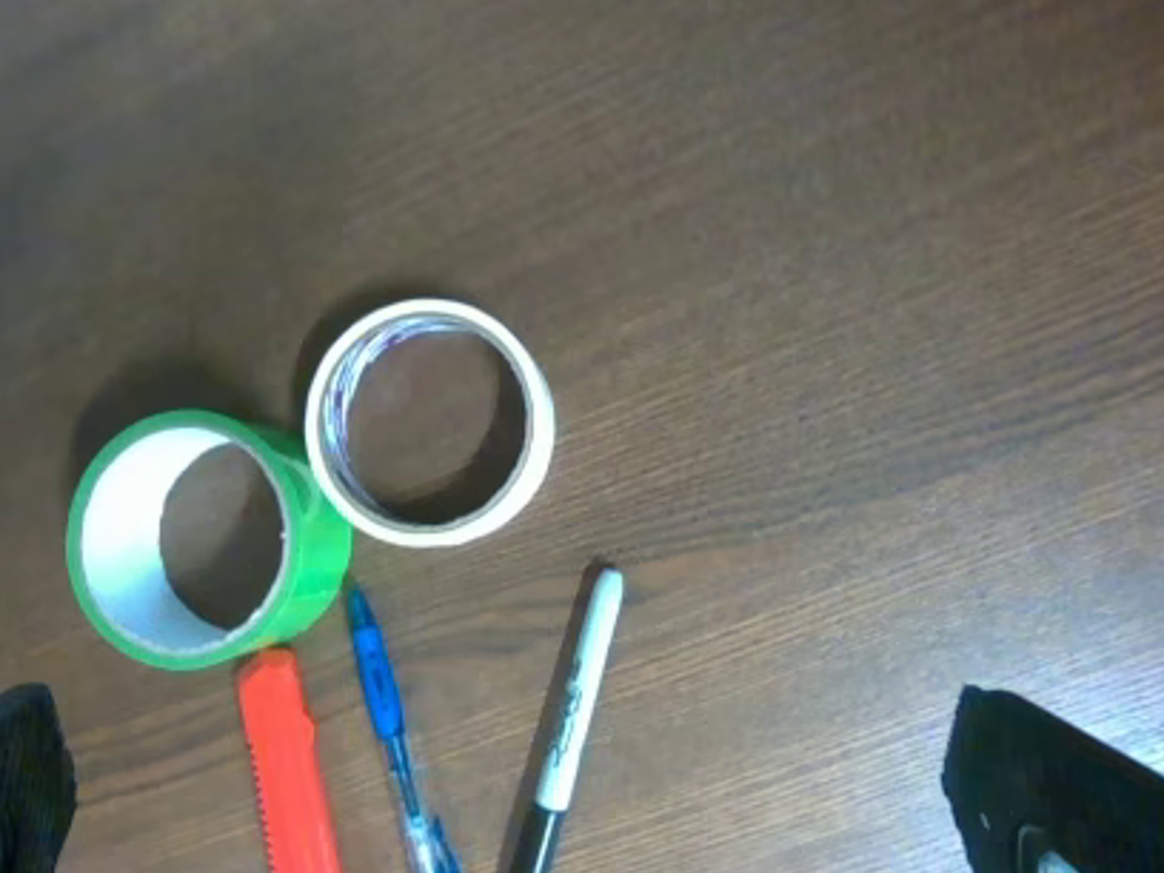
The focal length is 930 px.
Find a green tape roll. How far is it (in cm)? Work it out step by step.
Pixel: (135, 609)
Opposite edges: (71, 580), (318, 493)
Size in the image = √((318 - 71)² + (580 - 493)²) = 262 px
True size ≈ 9.1 cm
Depth = focal length · true size / size in the image = 930 · 9.1 / 262 = 32.3 cm
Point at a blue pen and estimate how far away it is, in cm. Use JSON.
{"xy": [426, 843], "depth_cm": 33.7}
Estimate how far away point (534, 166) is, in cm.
36.8
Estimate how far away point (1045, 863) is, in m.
0.080
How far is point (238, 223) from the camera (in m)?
0.387
